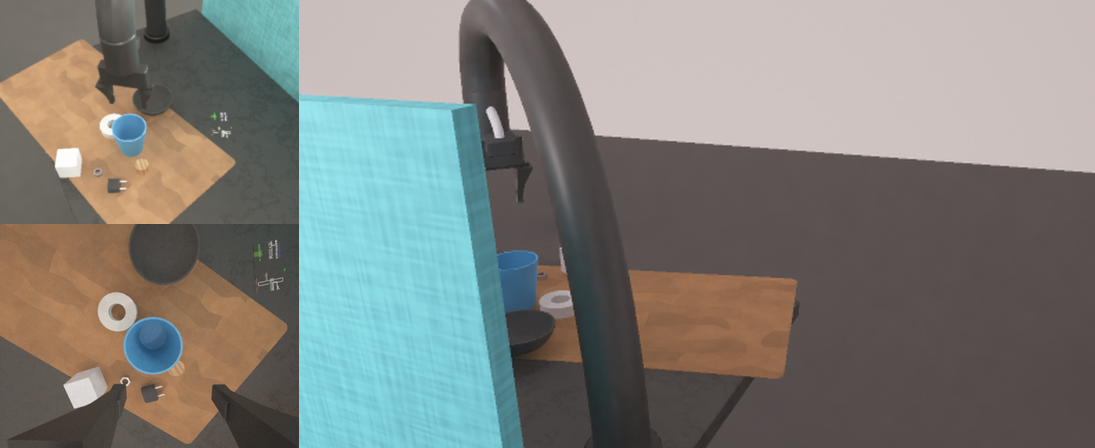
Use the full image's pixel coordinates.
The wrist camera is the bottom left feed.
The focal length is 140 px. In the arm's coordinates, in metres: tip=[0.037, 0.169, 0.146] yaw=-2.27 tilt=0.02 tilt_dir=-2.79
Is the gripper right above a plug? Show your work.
Plug: pixel (151, 393)
Spot straight below the gripper: (158, 340)
Offset right in the picture ≈ -0.016 m
Offset up in the picture ≈ -0.105 m
Picture right, in the arm's axes = (cos(yaw), sin(yaw)) = (cos(-2.27), sin(-2.27)) = (-0.644, -0.765)
Picture up, in the arm's axes = (-sin(yaw), cos(yaw)) = (0.765, -0.644)
Move = offset right × picture right + offset up × picture up = -0.016 × (-0.644, -0.765) + (-0.105) × (0.765, -0.644) = (-0.070, 0.080) m
Target = tip + move = (0.037, 0.169) + (-0.070, 0.080) = (-0.033, 0.249) m
Distance to move = √((-0.070)² + 0.080²) = 0.106 m
Lined up (within 0.02 m)? 0.106 ≥ 0.02, so no
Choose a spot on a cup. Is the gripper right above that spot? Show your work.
Cup: pixel (152, 345)
Spot straight below the gripper: (158, 340)
Offset right in the picture ≈ -0.011 m
Offset up in the picture ≈ -0.009 m
Picture right, in the arm's axes = (cos(yaw), sin(yaw)) = (cos(-2.27), sin(-2.27)) = (-0.644, -0.765)
Picture up, in the arm's axes = (-sin(yaw), cos(yaw)) = (0.765, -0.644)
Move = offset right × picture right + offset up × picture up = -0.011 × (-0.644, -0.765) + (-0.009) × (0.765, -0.644) = (0.000, 0.014) m
Target = tip + move = (0.037, 0.169) + (0.000, 0.014) = (0.037, 0.183) m
Distance to move = √(0.000² + 0.014²) = 0.014 m
Lined up (within 0.02 m)? 0.014 < 0.02, so yes
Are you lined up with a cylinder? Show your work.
Cylinder: pixel (177, 368)
Spot straight below the gripper: (158, 340)
Offset right in the picture ≈ 0.035 m
Offset up in the picture ≈ -0.050 m
Picture right, in the arm's axes = (cos(yaw), sin(yaw)) = (cos(-2.27), sin(-2.27)) = (-0.644, -0.765)
Picture up, in the arm's axes = (-sin(yaw), cos(yaw)) = (0.765, -0.644)
Move = offset right × picture right + offset up × picture up = 0.035 × (-0.644, -0.765) + (-0.050) × (0.765, -0.644) = (-0.061, 0.005) m
Target = tip + move = (0.037, 0.169) + (-0.061, 0.005) = (-0.024, 0.174) m
Distance to move = √((-0.061)² + 0.005²) = 0.061 m
Lined up (within 0.02 m)? 0.061 ≥ 0.02, so no
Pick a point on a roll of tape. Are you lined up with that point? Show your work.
Roll of tape: pixel (108, 315)
Spot straight below the gripper: (158, 340)
Offset right in the picture ≈ -0.094 m
Offset up in the picture ≈ 0.051 m
Picture right, in the arm's axes = (cos(yaw), sin(yaw)) = (cos(-2.27), sin(-2.27)) = (-0.644, -0.765)
Picture up, in the arm's axes = (-sin(yaw), cos(yaw)) = (0.765, -0.644)
Move = offset right × picture right + offset up × picture up = -0.094 × (-0.644, -0.765) + 0.051 × (0.765, -0.644) = (0.100, 0.039) m
Target = tip + move = (0.037, 0.169) + (0.100, 0.039) = (0.137, 0.208) m
Distance to move = √(0.100² + 0.039²) = 0.107 m
Lined up (within 0.02 m)? 0.107 ≥ 0.02, so no
